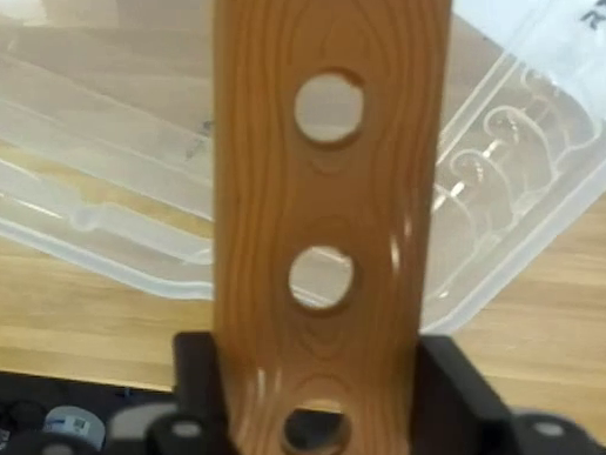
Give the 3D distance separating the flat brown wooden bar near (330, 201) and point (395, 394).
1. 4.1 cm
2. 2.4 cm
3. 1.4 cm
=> 1
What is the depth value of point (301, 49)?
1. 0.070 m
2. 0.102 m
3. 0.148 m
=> 3
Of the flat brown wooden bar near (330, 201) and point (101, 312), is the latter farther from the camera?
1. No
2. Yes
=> 2
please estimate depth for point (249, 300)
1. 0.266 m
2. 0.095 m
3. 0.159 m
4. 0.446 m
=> 3
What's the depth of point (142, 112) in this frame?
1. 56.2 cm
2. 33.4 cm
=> 2
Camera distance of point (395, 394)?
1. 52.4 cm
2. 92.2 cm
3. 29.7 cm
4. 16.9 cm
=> 4
